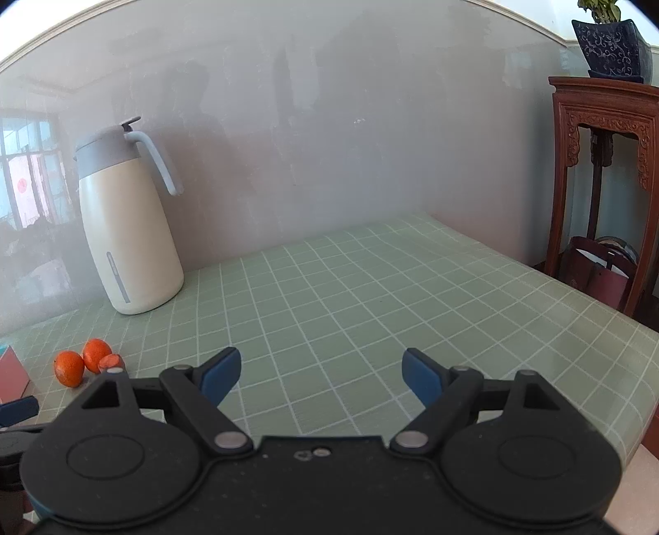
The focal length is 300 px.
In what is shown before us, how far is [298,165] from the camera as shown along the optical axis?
0.50 m

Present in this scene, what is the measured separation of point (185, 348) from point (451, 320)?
273 millimetres

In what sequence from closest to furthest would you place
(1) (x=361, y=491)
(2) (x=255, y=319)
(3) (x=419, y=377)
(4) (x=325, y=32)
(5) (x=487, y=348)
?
(1) (x=361, y=491) < (3) (x=419, y=377) < (5) (x=487, y=348) < (2) (x=255, y=319) < (4) (x=325, y=32)

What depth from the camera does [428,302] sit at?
30.9 centimetres

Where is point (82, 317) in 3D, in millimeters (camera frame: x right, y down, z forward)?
(-394, 63, 388)

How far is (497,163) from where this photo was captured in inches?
24.73

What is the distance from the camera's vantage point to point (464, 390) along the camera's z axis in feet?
0.25

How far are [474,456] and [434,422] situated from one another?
0.049 feet

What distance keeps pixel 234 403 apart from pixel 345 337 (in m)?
0.12

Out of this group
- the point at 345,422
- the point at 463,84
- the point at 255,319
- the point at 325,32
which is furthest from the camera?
the point at 463,84

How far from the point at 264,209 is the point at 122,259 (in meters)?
0.25

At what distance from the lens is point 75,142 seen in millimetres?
348

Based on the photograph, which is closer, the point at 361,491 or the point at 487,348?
the point at 361,491

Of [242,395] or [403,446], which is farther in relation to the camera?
[242,395]

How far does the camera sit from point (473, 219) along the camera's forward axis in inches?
26.00

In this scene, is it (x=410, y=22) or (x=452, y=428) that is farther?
(x=410, y=22)

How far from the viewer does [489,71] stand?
1.730ft

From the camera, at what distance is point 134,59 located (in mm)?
330

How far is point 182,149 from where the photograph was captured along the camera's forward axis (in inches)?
16.66

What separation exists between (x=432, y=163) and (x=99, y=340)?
64.3 cm

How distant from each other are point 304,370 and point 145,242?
10.68 inches

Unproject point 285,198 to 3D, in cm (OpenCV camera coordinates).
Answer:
(-6.3, -13.8, 51.1)

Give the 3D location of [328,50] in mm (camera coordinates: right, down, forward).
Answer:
(11, -402, 428)
